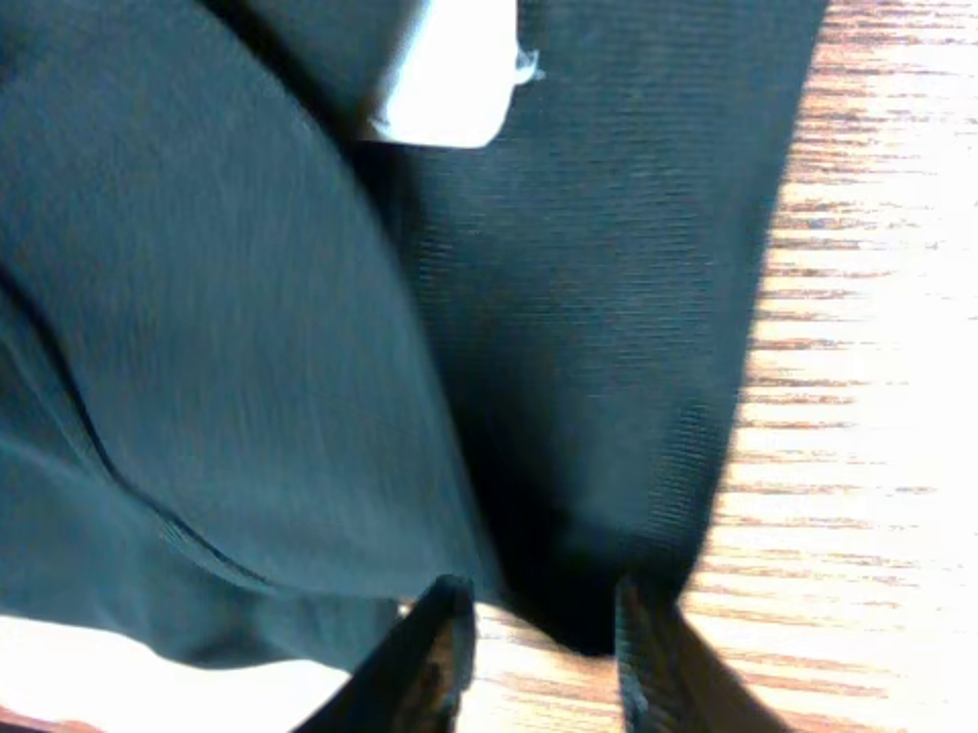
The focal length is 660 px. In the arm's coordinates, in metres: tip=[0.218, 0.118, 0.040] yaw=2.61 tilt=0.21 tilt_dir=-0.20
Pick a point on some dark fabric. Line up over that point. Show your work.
Dark fabric: at (316, 369)
Where the gripper would land: (584, 453)
Gap right in the picture ≈ -0.052 m
Gap up in the picture ≈ 0.015 m
Picture right, in the arm's axes = (cos(yaw), sin(yaw)) = (cos(2.61), sin(2.61)) = (-0.862, 0.507)
Picture up, in the arm's axes = (-sin(yaw), cos(yaw)) = (-0.507, -0.862)
Move = gap right · picture right + gap up · picture up = -0.052 · (-0.862, 0.507) + 0.015 · (-0.507, -0.862) = (0.037, -0.039) m
New position = tip + move = (0.218, 0.118) + (0.037, -0.039) = (0.255, 0.079) m
Distance to move = √(0.037² + (-0.039)²) = 0.054 m
Lined up before moving (within 0.02 m)? 0.054 ≥ 0.02, so no
